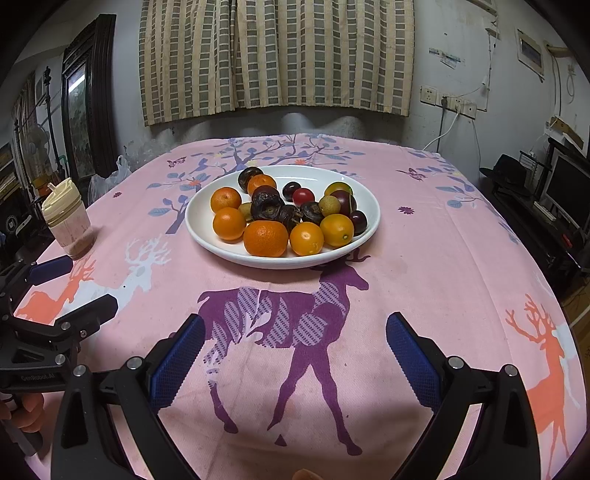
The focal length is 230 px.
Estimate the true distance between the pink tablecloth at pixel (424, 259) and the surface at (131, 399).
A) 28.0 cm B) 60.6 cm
A
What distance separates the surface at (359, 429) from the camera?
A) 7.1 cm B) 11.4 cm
B
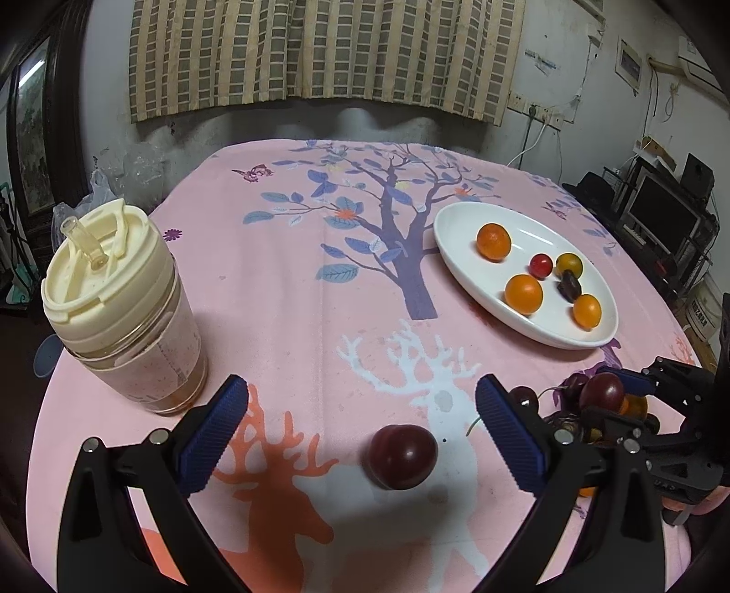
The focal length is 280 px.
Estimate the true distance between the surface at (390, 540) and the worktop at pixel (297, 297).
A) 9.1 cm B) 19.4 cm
B
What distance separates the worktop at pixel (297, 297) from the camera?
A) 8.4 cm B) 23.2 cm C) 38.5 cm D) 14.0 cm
B
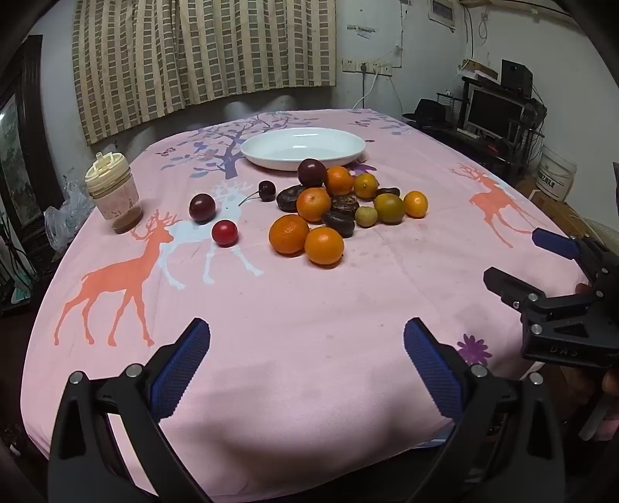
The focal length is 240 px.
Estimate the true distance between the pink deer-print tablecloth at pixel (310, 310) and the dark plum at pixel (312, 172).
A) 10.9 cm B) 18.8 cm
B
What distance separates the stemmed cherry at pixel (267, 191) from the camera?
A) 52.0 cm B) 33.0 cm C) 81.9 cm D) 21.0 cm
B
